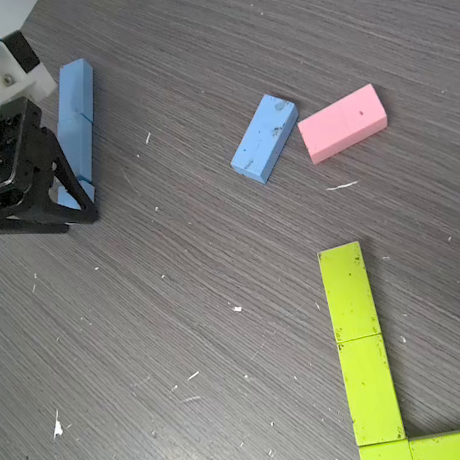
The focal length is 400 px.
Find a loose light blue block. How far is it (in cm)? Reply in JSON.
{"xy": [266, 138], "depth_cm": 31.3}
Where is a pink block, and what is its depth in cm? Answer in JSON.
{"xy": [341, 123], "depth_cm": 29.4}
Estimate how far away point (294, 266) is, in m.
0.300
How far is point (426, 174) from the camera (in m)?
0.284
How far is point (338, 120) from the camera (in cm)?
29.5
